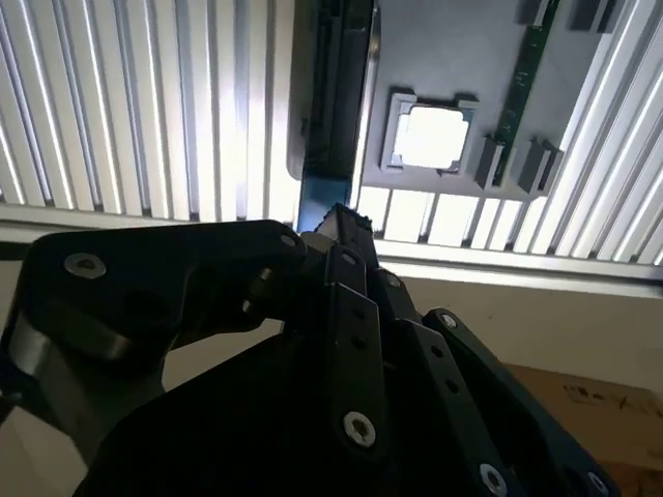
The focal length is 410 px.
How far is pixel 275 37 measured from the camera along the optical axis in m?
0.280

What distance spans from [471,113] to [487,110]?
0.012 meters

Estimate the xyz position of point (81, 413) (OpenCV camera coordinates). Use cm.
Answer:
(-3.9, 2.6, 6.3)

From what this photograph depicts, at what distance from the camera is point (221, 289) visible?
9.9 centimetres

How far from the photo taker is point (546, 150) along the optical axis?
29.8 centimetres

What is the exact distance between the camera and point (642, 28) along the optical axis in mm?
274

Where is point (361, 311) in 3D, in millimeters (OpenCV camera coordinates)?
(7, 15, 94)

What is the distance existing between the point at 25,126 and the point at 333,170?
11.25 inches

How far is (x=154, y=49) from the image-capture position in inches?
11.28

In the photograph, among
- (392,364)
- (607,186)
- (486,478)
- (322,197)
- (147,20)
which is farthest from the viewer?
(607,186)

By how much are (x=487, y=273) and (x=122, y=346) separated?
0.355 metres

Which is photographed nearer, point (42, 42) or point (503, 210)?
point (42, 42)

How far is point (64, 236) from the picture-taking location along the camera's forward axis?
0.256 ft

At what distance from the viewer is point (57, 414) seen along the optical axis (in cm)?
6.6

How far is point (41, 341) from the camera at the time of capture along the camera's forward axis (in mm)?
64

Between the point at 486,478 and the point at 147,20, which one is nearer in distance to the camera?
the point at 486,478

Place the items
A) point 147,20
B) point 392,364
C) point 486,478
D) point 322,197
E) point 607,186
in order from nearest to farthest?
point 486,478 < point 392,364 < point 322,197 < point 147,20 < point 607,186

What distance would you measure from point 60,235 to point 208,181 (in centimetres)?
27.2

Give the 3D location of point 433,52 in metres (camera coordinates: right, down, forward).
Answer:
(0.070, -0.132, 0.277)

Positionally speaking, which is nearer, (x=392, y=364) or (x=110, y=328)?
(x=110, y=328)

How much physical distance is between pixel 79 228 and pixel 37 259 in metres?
0.337

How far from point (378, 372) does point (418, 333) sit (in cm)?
2.1

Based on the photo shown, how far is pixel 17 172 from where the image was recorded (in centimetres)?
33.6
